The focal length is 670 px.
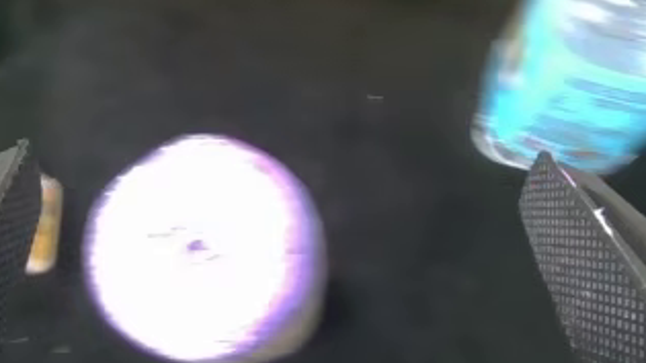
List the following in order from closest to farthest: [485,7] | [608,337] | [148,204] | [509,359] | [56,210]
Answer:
1. [608,337]
2. [148,204]
3. [509,359]
4. [56,210]
5. [485,7]

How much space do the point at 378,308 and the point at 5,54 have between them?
0.738ft

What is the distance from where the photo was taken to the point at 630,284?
9.9 centimetres

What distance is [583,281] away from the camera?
11.2 cm

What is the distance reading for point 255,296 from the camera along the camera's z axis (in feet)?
0.576

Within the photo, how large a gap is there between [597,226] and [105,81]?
0.265 metres

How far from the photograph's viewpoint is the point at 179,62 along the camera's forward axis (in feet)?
1.052

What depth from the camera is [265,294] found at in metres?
0.176

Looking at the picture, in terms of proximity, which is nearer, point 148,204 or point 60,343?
point 148,204

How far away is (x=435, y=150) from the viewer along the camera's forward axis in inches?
11.97

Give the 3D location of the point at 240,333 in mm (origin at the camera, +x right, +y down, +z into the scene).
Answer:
(-22, 40, 173)

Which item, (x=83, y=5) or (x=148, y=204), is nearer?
(x=148, y=204)

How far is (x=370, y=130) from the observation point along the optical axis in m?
0.308

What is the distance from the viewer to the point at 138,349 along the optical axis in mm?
285

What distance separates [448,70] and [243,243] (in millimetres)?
169

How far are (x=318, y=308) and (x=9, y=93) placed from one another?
188 millimetres

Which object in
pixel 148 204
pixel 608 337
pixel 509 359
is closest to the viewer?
pixel 608 337

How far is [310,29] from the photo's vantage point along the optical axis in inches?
12.67

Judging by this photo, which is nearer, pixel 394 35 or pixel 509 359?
pixel 509 359

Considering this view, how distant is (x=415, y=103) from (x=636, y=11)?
0.441 feet

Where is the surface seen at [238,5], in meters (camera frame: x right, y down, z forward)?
(-0.042, -0.086, 0.327)

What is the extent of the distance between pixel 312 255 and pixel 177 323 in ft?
0.145

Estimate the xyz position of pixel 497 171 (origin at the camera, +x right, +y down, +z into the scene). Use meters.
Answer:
(0.074, -0.004, 0.301)
